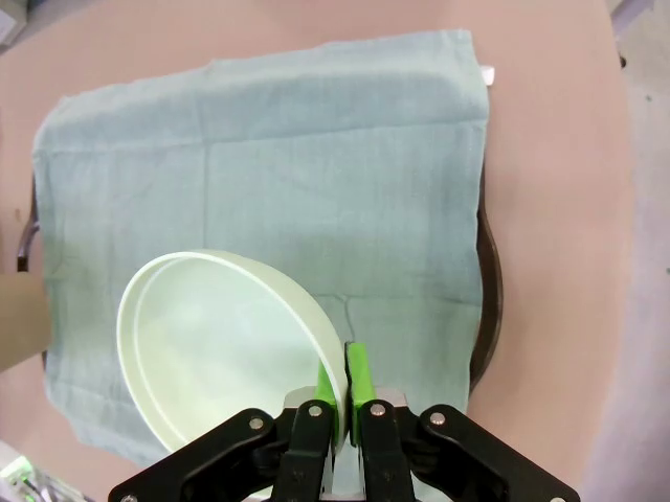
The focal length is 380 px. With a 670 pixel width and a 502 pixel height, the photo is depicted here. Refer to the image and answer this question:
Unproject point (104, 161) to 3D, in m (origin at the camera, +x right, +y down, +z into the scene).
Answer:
(-0.202, -0.085, 0.281)

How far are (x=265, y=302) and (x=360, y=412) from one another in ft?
0.219

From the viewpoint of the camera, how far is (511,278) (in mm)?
235

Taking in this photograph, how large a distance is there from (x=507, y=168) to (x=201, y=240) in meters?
0.221

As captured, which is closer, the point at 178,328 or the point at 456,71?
the point at 178,328

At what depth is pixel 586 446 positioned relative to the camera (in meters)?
0.231

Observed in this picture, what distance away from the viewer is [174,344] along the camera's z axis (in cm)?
16.8

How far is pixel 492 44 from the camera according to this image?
0.734ft

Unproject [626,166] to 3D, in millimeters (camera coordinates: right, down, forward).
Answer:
(209, -67, 212)

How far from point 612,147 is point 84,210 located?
0.435m

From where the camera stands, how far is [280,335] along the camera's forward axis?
0.525 feet

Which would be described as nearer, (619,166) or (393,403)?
(393,403)

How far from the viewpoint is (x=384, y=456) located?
87 millimetres

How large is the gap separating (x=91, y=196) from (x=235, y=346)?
231 millimetres

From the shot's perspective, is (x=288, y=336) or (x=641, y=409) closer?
(x=288, y=336)

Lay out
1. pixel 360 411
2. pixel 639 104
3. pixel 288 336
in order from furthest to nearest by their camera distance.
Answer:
pixel 639 104 > pixel 288 336 > pixel 360 411

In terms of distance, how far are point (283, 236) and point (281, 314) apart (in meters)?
0.109

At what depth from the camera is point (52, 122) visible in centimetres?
27.3

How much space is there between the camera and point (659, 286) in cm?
88.6

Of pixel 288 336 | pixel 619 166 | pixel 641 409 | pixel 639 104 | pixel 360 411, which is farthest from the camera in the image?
pixel 641 409

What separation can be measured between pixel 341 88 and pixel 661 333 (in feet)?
4.224

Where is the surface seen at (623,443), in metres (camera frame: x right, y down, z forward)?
(0.995, 0.640, 0.931)

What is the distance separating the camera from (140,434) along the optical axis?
11.22 inches
